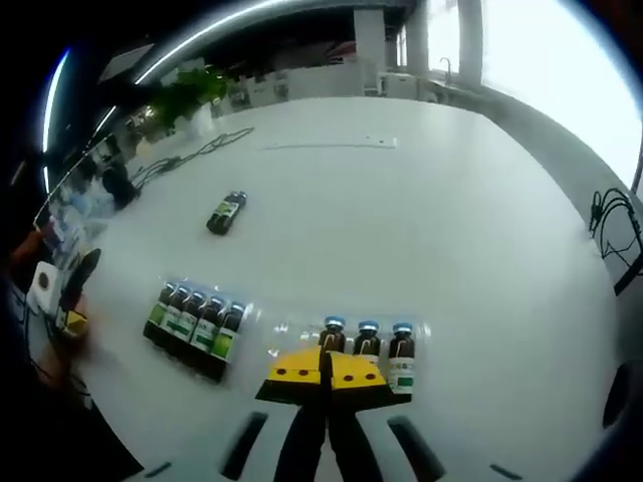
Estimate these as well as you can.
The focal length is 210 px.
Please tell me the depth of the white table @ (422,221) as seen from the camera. around 229mm
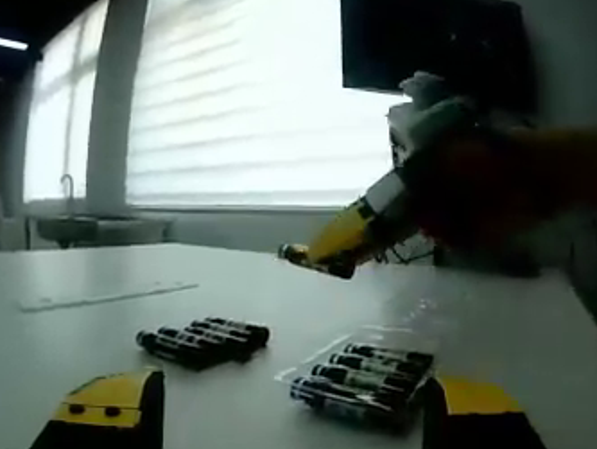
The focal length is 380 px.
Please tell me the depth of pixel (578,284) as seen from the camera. around 1037mm
